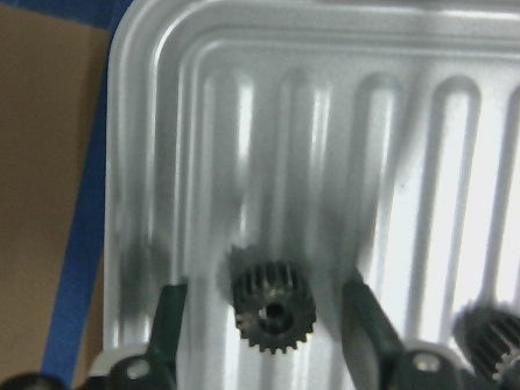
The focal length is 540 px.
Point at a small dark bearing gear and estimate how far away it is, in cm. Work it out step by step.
Pixel: (273, 301)
Endpoints: (235, 312), (313, 302)
Span in the image = √((313 − 235)² + (312 − 302)²) = 79 px
Physical span ≈ 2.0 cm
Distance from the camera = focal length × physical span / span in the image = 540 × 2.0 / 79 = 13.7 cm
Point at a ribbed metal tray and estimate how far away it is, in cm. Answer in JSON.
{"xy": [328, 117], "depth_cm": 14.4}
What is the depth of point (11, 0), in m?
0.14
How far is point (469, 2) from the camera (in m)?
0.14
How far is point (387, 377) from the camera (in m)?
0.11
